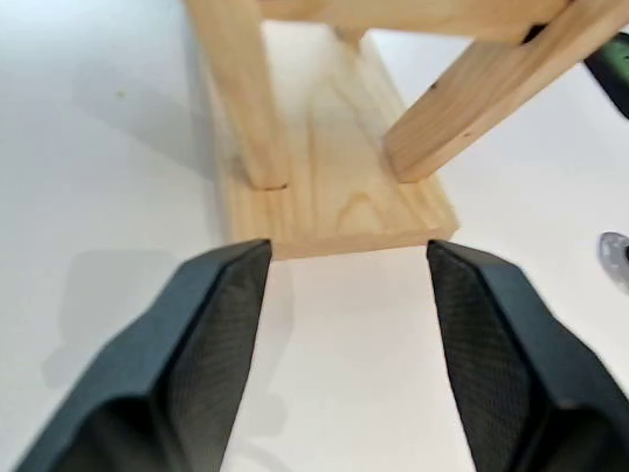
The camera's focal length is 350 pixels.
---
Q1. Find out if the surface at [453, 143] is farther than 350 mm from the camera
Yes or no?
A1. No.

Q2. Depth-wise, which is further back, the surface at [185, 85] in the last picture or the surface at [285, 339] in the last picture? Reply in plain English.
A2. The farther one is the surface at [185, 85] in the last picture.

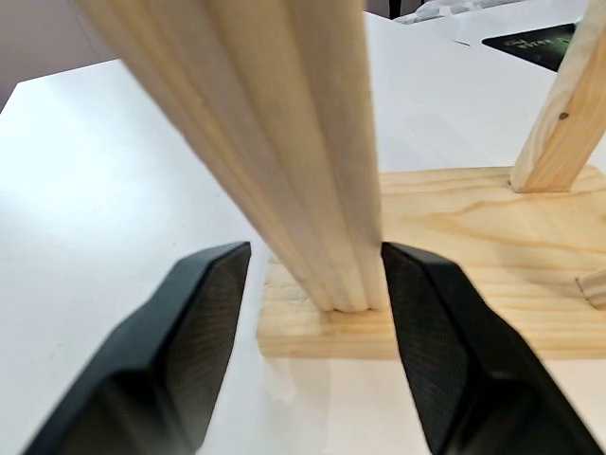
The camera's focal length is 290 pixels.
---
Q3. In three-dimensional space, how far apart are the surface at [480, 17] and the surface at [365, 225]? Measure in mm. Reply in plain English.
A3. It's about 776 mm.

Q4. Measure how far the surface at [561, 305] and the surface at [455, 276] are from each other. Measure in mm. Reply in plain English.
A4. Estimated: 124 mm.

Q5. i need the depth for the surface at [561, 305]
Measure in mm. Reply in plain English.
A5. I'd estimate 146 mm.

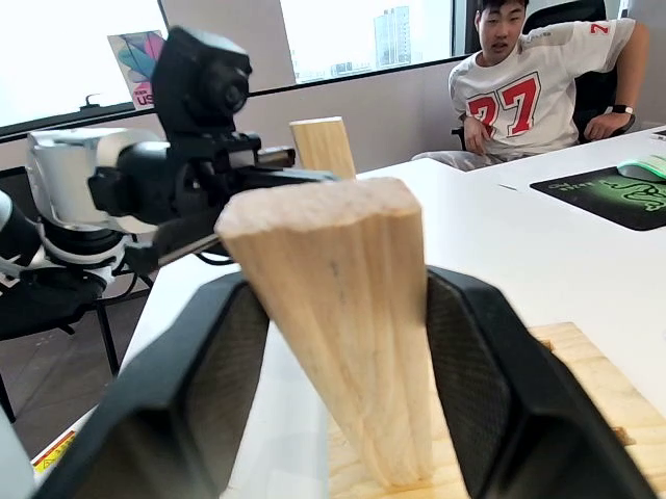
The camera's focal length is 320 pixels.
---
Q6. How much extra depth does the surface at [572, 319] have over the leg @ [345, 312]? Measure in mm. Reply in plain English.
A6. The surface at [572, 319] sits 247 mm further back.

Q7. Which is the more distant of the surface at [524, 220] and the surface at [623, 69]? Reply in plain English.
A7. The surface at [623, 69] is further.

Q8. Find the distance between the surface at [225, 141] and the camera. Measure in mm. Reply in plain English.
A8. Looks like 168 mm.

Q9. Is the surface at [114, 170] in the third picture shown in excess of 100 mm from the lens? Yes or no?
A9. Yes.

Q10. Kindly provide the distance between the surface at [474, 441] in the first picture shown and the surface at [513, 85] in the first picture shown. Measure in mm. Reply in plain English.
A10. approx 135 mm

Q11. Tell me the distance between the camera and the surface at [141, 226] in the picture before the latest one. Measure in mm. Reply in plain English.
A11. 240 mm, roughly.

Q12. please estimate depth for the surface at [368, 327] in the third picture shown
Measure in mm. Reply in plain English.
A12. Depth: 90 mm.

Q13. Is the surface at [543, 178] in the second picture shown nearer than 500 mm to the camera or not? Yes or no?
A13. Yes.

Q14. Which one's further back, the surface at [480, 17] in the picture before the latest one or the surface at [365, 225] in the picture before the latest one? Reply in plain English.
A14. The more distant is the surface at [480, 17] in the picture before the latest one.

